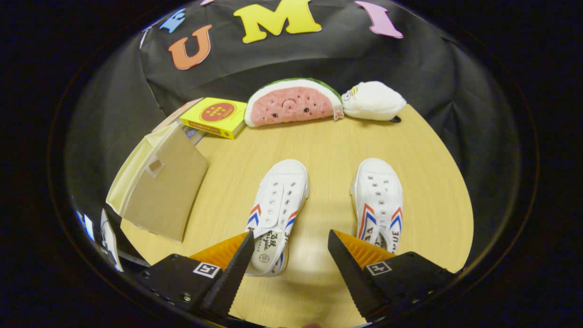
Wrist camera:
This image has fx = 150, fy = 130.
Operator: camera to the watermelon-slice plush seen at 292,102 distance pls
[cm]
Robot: 38.7 centimetres.
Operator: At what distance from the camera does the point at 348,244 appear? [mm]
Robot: 104 millimetres.
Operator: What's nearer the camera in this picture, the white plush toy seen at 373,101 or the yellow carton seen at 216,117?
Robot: The white plush toy.
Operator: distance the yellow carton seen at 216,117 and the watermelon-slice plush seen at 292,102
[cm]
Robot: 27.5 centimetres.
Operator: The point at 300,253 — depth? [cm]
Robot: 18.7 centimetres.
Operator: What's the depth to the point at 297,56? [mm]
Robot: 489 millimetres.
